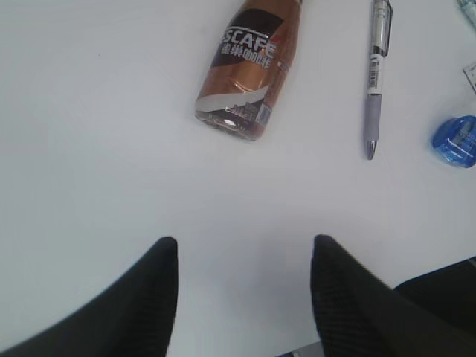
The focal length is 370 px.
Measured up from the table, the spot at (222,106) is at 2.2 inches.
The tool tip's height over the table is 7.7 inches.
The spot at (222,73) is 2.1 inches above the table.
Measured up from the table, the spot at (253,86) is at 2.2 inches.
